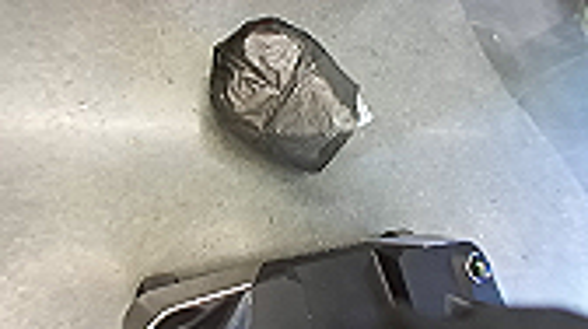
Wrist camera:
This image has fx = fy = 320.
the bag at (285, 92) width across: 33 cm
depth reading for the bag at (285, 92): 67 cm
